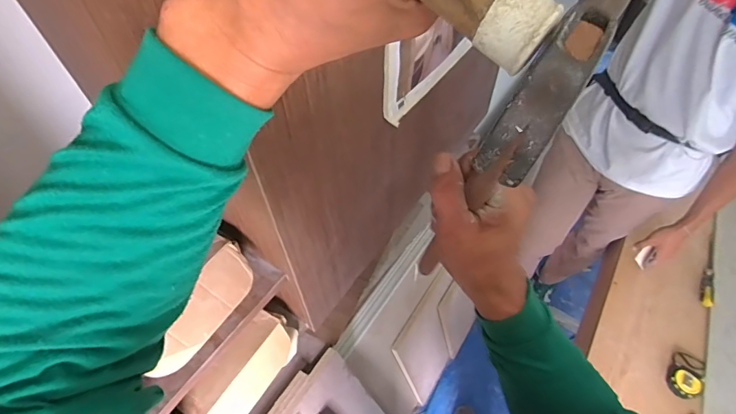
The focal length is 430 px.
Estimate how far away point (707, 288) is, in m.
1.163
